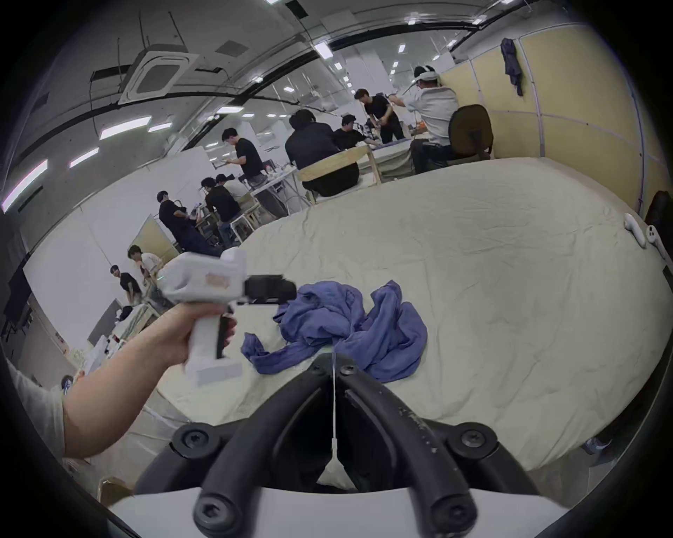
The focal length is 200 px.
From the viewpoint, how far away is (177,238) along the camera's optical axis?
256.0 centimetres

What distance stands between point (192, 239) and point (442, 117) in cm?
355.4

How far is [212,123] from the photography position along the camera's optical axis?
187.97 inches

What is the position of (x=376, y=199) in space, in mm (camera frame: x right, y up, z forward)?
(178, 315, 842)

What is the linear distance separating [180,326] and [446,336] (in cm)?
37.8

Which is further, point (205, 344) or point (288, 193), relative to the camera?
point (288, 193)

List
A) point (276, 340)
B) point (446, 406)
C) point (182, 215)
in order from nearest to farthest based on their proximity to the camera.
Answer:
1. point (446, 406)
2. point (276, 340)
3. point (182, 215)

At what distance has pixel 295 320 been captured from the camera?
1.265 ft

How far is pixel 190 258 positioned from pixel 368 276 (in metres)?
0.372

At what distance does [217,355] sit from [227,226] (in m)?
3.113

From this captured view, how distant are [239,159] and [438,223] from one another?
278.0cm

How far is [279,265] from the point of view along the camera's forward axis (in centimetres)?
70.6

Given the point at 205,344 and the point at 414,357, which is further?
the point at 414,357

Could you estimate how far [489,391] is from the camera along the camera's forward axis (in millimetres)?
182

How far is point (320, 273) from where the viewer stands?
56.1 centimetres

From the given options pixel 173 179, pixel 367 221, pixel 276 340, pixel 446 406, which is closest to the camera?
pixel 446 406

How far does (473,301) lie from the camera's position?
29.9 cm

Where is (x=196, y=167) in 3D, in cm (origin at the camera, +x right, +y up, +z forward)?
(-438.5, 318.2, 467.8)

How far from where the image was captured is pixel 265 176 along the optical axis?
5.366ft

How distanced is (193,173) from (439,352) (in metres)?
6.963

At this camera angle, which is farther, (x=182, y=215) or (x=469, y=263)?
(x=182, y=215)

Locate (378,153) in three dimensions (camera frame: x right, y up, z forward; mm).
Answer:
(460, 1277, 1929)

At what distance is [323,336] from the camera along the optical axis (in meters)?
0.351
